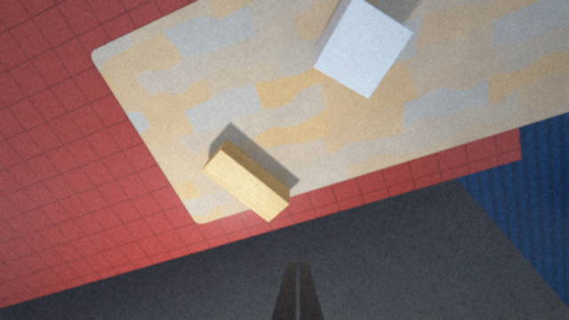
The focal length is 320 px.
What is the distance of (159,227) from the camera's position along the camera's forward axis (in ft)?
1.901

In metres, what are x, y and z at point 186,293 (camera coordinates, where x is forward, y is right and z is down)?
(0.902, -0.280, 0.381)

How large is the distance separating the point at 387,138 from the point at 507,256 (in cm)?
39.7

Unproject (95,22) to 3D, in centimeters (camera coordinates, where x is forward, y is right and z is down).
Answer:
(42.6, -25.4, -18.5)

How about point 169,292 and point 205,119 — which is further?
point 169,292

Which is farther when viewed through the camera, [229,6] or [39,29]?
[39,29]

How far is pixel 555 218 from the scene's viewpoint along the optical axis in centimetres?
143.6

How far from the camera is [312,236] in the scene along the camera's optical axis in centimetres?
91.0

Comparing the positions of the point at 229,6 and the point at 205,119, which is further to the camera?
the point at 205,119

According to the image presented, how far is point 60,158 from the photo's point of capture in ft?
1.721

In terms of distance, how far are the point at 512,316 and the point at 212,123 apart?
592mm

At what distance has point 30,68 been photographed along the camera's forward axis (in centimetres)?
45.8

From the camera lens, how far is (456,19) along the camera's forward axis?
401mm

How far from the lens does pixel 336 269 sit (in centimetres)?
76.8

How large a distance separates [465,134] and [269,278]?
58.6 cm

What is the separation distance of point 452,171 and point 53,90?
62.0 cm

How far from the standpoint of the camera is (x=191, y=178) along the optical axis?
527 millimetres

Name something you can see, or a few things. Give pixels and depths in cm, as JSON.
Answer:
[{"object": "block", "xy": [247, 180], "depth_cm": 47.6}, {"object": "box", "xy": [359, 45], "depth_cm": 33.7}]
